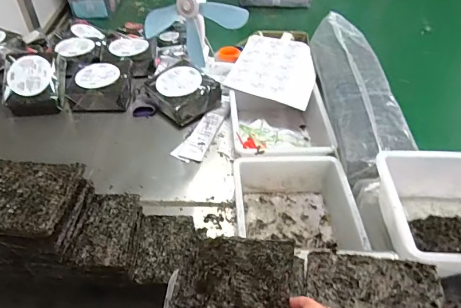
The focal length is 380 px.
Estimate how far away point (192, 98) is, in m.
1.26
